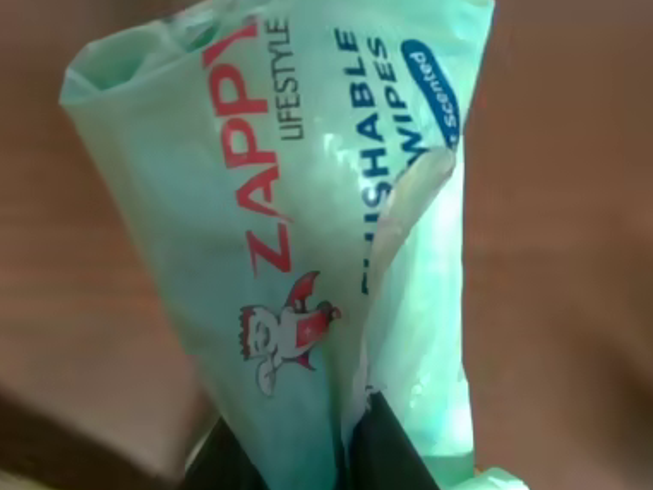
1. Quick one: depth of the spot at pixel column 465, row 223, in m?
approximately 0.390 m
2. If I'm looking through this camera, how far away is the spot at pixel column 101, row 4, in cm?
approximately 32.2 cm
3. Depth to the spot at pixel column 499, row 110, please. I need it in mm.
approximately 421 mm
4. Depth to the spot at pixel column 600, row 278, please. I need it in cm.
approximately 42.6 cm
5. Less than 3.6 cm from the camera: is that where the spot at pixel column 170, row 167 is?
no
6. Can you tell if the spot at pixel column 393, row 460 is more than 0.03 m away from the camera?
yes
